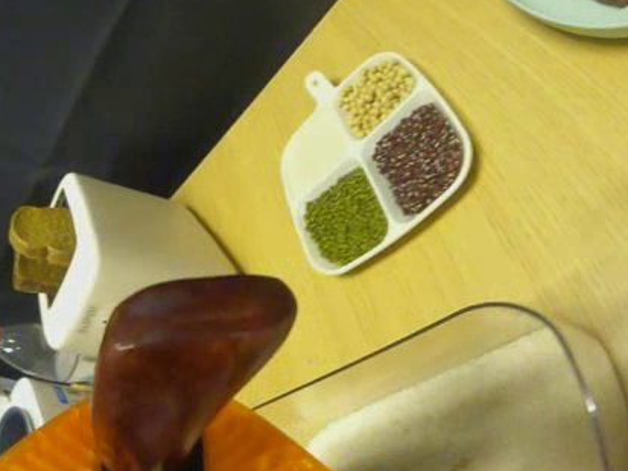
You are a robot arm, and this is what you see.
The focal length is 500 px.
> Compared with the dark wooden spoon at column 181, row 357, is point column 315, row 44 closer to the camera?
No
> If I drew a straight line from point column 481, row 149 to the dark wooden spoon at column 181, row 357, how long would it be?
308 mm
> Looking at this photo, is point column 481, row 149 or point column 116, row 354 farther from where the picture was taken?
Point column 481, row 149
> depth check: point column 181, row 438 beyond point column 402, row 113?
No
